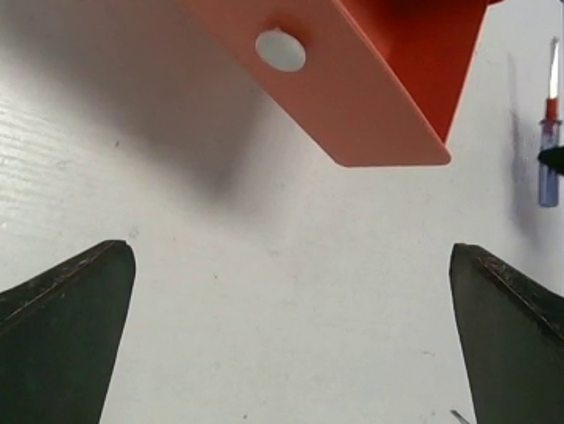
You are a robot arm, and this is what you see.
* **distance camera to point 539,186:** 27.8 inches
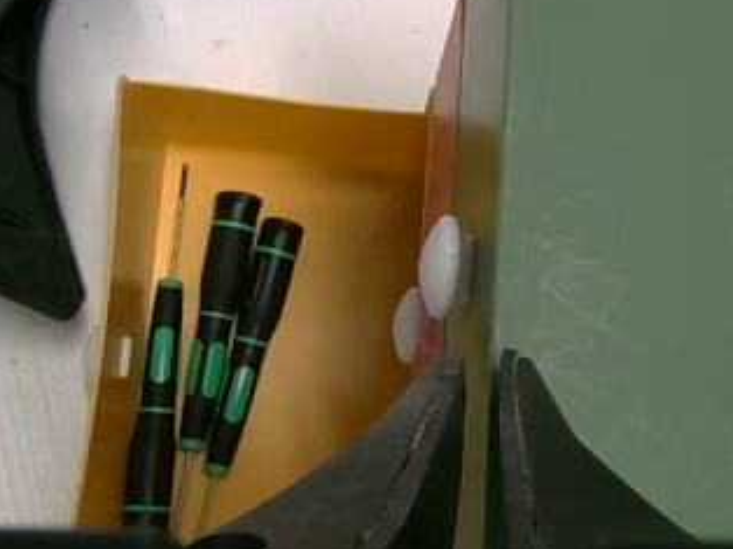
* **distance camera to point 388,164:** 14.8 inches
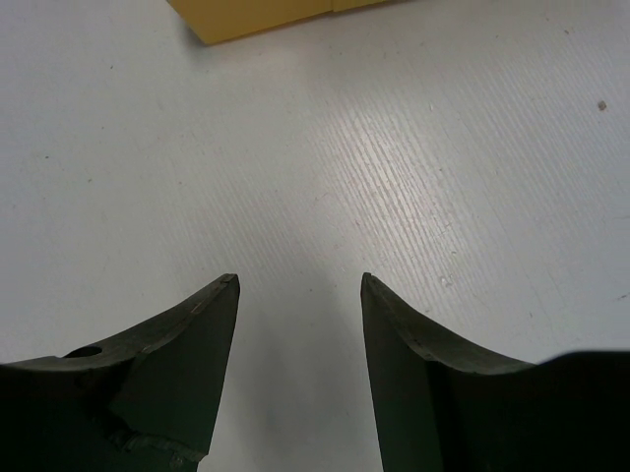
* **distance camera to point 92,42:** 11.5 inches
